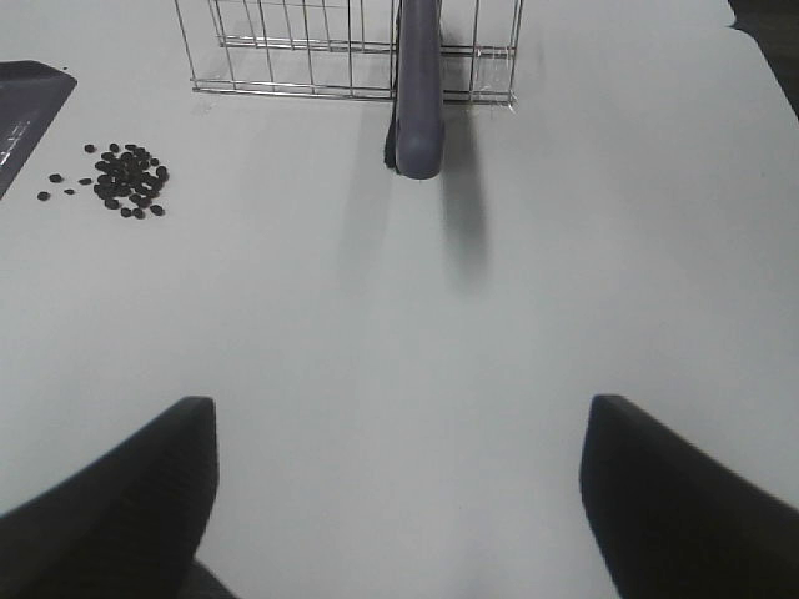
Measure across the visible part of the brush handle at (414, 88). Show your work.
Actual size ≈ 2.8 cm
Edges: (395, 86), (442, 91)
Size in the image = √((442 − 395)² + (91 − 86)²) = 47 px
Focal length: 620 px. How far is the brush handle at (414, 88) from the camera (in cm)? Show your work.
Depth = focal length × actual size / size in the image = 620 × 2.8 / 47 = 36.9 cm
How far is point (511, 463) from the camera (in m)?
0.361
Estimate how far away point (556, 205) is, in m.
0.496
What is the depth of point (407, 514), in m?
0.342
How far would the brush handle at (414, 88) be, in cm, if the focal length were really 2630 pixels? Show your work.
Depth = focal length × actual size / size in the image = 2630 × 2.8 / 47 = 156.7 cm
